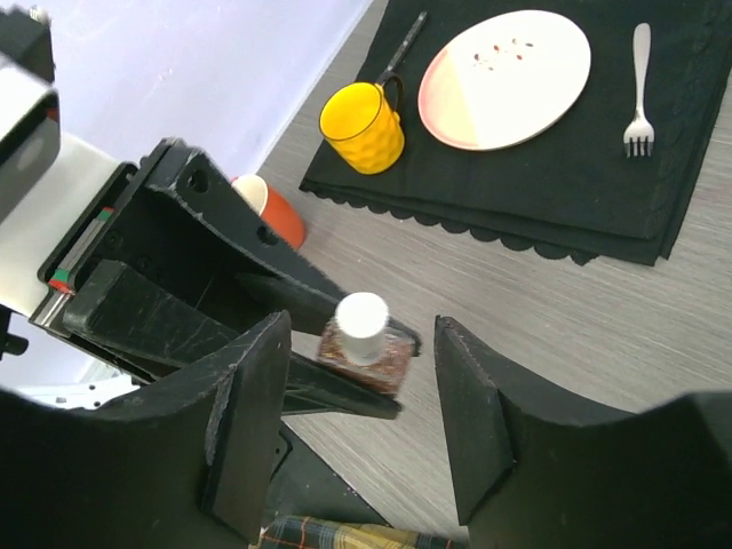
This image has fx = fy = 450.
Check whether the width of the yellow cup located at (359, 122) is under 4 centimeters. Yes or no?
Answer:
no
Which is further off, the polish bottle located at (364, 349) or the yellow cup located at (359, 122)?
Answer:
the yellow cup
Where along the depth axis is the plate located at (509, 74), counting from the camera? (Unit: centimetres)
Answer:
about 55.7 centimeters
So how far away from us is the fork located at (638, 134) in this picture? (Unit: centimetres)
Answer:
about 45.9 centimeters
